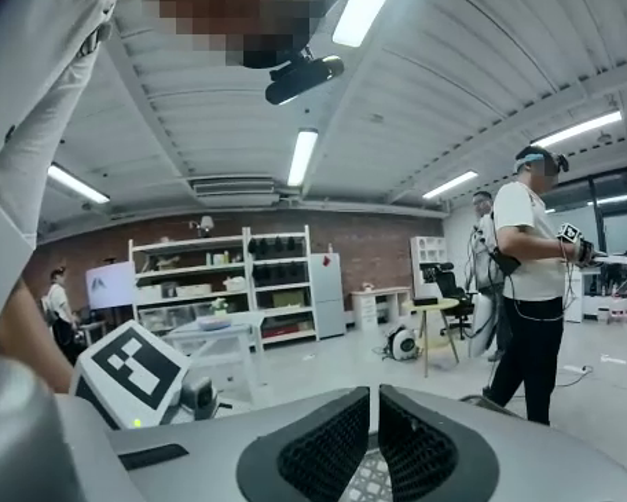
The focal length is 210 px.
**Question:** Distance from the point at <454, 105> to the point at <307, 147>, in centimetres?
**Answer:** Approx. 172.8cm

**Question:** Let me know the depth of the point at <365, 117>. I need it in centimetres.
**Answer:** Approx. 228.4cm

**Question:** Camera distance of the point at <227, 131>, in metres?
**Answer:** Approx. 2.474m

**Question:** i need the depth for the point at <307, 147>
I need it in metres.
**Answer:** Approx. 2.305m

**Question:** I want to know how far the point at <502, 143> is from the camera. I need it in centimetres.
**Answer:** Approx. 216.4cm

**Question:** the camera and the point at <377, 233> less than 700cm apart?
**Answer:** Yes

